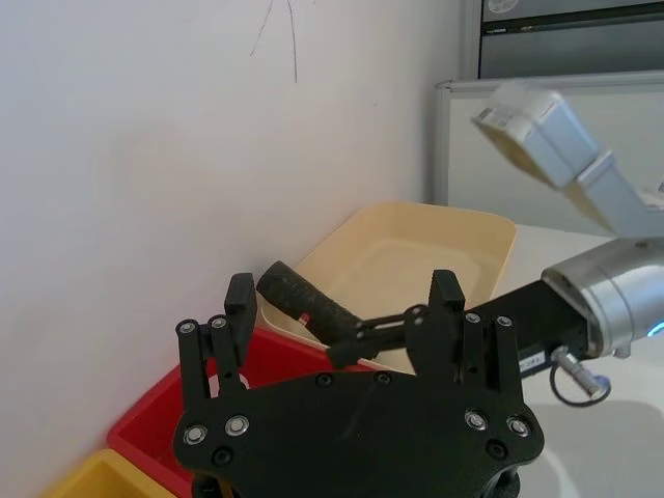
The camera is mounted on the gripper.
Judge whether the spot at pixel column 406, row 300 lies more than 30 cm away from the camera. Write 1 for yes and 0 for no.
1
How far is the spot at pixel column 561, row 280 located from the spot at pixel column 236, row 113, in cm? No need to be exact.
35
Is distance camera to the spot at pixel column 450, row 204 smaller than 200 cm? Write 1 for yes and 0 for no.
1
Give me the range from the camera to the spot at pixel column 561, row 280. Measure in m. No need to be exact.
0.23
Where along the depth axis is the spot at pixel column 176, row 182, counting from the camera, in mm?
387
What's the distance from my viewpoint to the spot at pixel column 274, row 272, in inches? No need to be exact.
19
